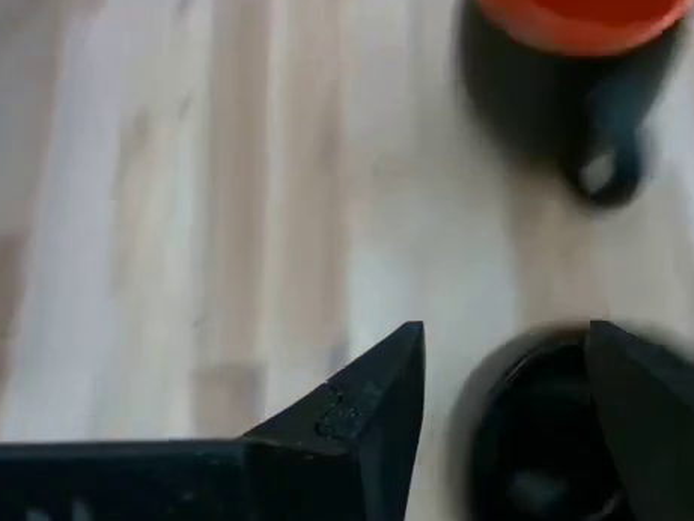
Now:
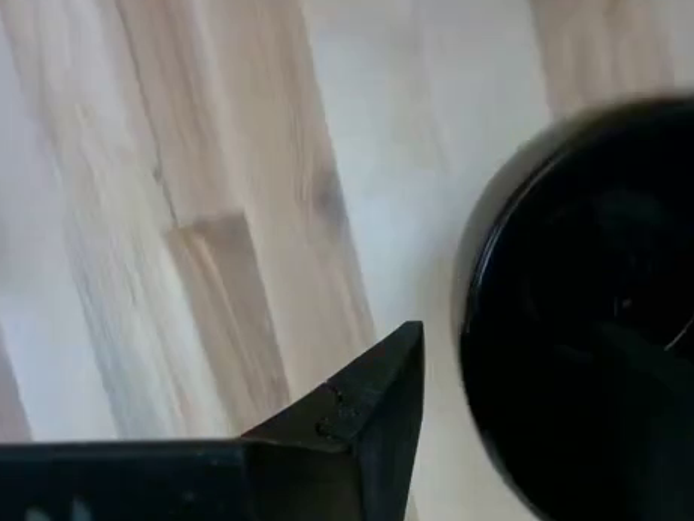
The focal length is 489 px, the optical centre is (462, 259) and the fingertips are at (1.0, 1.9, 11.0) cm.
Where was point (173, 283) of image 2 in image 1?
[183, 419]
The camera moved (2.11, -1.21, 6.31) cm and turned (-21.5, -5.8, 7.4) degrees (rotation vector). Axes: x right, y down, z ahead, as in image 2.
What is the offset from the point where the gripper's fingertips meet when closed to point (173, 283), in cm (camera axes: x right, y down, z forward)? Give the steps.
Same point in image 1: (183, 419)
Lens distortion: small
Without the rotation = (183, 419) rotated by (21.5, 5.8, -7.4) degrees = (268, 255)
Shift in x = 268 - 173 = 95 px
Pixels from centre = 268 - 462 = -194 px
Depth = (focal length * move right - pixels from centre * move ahead) / shift = (489 * 2.11 - (-194) * 6.31) / 95 = (1031.79 - (-1224.14)) / 95 = 2255.93 / 95 = 23.7 cm
Right of the camera = (x - centre x) * depth / focal length = (173 - 462) * 23.7 / 489 = -14.0 cm
Down from the camera = (y - centre y) * depth / focal length = (283 - 259) * 23.7 / 489 = 1.2 cm
From the fingertips = (right, down, depth) - fingertips = (-14.0, 1.2, 23.7) - (1.0, 1.9, 11.0) = (-15.0, -0.7, 12.7) cm
Would closing now pinch that exact spot? no
